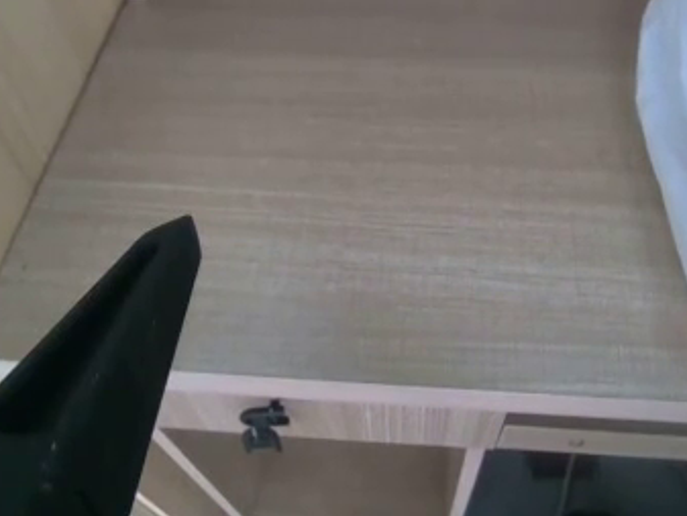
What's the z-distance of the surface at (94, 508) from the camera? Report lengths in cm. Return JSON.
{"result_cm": 8.6}
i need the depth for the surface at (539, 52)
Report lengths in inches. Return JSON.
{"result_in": 19.8}
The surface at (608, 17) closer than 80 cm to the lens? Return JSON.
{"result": true}
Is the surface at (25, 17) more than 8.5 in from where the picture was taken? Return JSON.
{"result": true}
